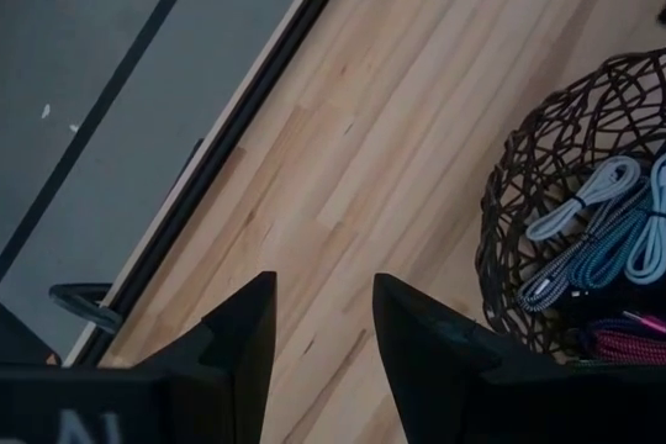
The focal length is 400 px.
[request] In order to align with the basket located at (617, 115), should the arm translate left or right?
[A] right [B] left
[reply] [A]
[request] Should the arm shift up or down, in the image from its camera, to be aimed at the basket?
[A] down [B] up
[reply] [B]
